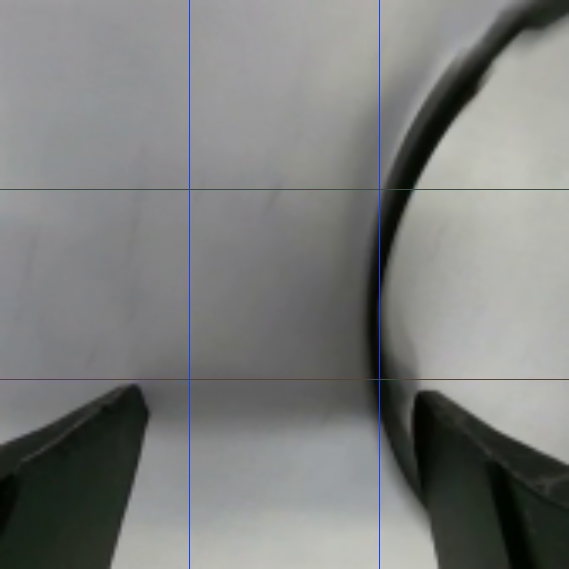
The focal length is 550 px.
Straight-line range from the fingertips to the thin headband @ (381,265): 1.8 in.
